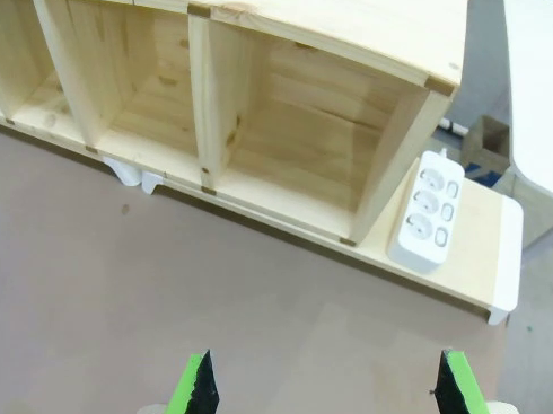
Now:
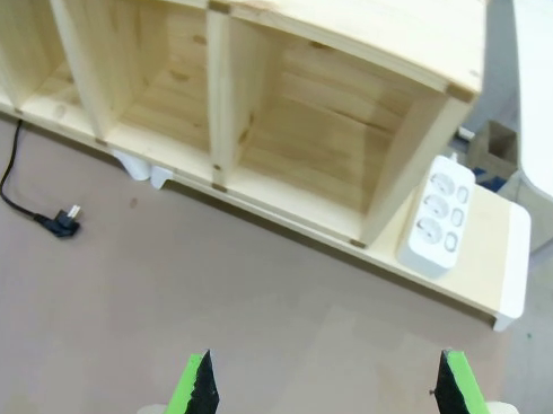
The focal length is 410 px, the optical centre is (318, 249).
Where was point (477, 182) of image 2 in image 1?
[469, 176]
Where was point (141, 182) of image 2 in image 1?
[132, 188]
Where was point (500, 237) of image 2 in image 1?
[492, 231]
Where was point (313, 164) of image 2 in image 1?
[302, 164]
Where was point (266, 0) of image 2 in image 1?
[245, 3]
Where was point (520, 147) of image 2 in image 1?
[512, 141]
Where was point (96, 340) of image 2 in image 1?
[92, 345]
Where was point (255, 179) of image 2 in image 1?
[245, 181]
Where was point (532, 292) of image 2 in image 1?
[530, 286]
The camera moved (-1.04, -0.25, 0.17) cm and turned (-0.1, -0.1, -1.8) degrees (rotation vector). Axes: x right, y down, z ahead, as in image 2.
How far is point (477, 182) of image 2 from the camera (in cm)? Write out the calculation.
Same point in image 1: (469, 176)
Lens distortion: too large to triangulate
Depth: about 183.5 cm
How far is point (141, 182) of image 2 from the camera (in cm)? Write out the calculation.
Same point in image 1: (132, 188)
Lens distortion: too large to triangulate
Depth: about 55.5 cm
